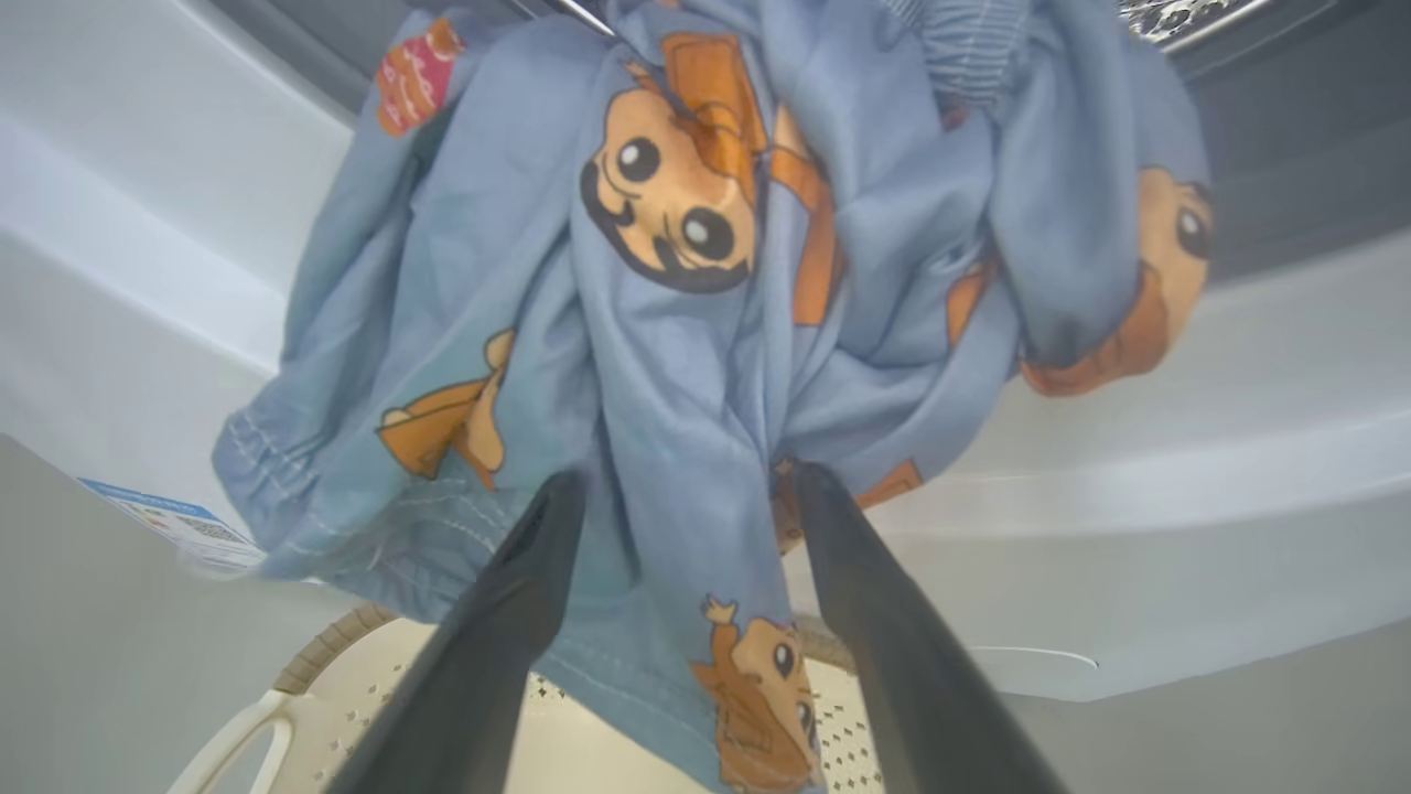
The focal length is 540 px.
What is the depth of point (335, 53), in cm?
10.0
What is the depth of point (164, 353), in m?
0.152
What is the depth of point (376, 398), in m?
0.096
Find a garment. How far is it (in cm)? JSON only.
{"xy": [708, 240], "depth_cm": 8.0}
